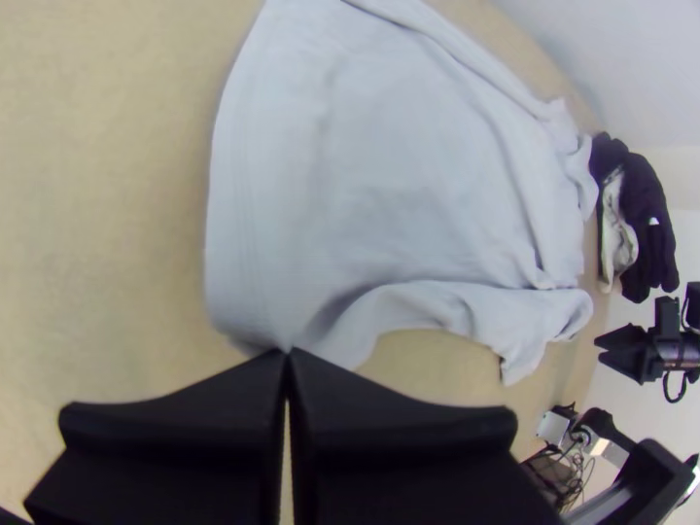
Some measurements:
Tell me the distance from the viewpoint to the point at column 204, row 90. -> About 0.206 meters
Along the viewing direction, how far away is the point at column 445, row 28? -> About 0.303 meters
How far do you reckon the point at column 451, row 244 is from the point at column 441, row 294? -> About 0.051 meters
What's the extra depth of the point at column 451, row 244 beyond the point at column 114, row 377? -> About 0.140 meters
